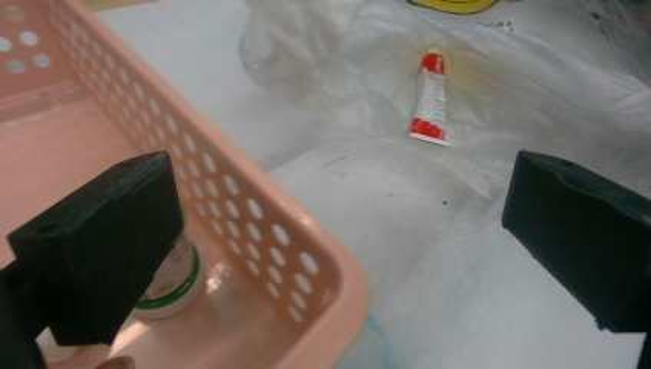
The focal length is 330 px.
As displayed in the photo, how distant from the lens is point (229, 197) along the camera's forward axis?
13.9 cm

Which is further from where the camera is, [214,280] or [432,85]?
[432,85]

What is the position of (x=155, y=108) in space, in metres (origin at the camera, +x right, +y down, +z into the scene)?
(-0.079, -0.036, 0.154)

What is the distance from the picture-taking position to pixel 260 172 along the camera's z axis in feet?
0.396

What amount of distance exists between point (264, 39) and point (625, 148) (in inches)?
13.97

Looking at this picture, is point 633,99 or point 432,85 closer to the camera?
point 432,85

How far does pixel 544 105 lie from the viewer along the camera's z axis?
0.328m

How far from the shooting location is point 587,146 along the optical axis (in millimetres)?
295

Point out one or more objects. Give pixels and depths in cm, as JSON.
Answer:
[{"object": "jar", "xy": [169, 282], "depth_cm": 14.4}, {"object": "tube", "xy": [430, 96], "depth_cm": 29.0}, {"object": "bag", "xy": [321, 54], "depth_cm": 32.0}, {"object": "basket", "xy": [254, 231], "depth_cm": 13.8}]

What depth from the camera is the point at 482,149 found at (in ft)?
0.893

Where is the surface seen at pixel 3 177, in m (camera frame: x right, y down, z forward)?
(-0.190, -0.004, 0.196)

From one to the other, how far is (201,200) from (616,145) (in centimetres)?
36.0

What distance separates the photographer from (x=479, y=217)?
0.750 feet

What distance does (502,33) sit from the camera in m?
0.409

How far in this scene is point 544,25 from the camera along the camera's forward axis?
41.4 centimetres

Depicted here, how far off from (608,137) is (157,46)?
426mm

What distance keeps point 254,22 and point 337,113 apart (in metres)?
0.158
